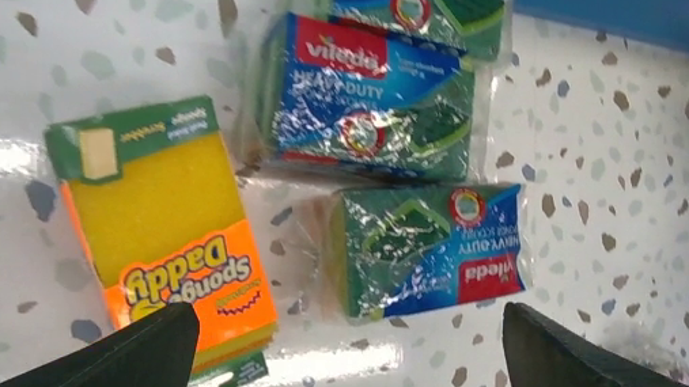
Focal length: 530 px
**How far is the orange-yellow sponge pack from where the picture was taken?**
236 millimeters

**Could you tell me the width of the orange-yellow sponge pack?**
69 millimeters

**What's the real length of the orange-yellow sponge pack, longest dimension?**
124 millimeters

